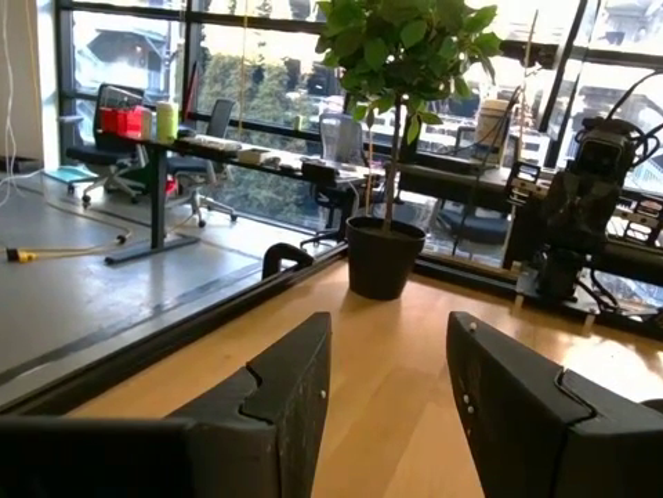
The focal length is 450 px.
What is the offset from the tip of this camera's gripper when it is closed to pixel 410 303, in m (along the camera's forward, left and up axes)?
(0.561, -0.105, -0.062)

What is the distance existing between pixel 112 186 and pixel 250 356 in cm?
498.9

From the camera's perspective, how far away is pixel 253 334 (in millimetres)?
517

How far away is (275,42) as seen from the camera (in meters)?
3.68

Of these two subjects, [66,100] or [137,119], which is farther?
[66,100]

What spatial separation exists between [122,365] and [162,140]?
255.6 centimetres

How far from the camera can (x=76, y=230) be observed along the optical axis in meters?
3.65

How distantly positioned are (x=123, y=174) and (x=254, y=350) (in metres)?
4.75

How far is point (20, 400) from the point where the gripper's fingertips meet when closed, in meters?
0.36

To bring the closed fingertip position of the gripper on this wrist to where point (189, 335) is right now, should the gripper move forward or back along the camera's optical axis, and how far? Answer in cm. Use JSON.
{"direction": "forward", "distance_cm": 37.5}

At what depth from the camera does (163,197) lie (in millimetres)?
3410

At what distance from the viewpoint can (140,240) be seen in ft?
11.95

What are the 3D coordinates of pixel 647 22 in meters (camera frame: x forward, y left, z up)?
(2.706, -1.986, 1.422)

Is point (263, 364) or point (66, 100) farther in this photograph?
point (66, 100)

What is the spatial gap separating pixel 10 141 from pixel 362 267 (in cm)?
560.3

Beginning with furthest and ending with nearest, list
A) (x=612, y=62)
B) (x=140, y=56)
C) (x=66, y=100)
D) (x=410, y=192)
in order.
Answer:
(x=66, y=100), (x=140, y=56), (x=612, y=62), (x=410, y=192)

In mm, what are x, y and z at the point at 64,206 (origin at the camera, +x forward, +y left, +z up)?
(4235, 2469, 390)

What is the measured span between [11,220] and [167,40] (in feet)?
6.96

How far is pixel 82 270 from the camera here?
2.94 metres

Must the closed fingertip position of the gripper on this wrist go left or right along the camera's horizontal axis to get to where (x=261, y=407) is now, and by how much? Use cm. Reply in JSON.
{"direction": "left", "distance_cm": 2.5}

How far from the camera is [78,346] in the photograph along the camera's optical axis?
2.08 m

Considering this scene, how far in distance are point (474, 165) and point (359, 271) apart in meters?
0.65

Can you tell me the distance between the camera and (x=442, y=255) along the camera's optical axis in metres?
0.89

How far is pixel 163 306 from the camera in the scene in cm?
258.9

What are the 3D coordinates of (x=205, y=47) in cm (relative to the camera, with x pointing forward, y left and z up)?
(398.6, 110.6, 176.8)

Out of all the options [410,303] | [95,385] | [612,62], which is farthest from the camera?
[612,62]

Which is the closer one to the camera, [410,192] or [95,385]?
[95,385]
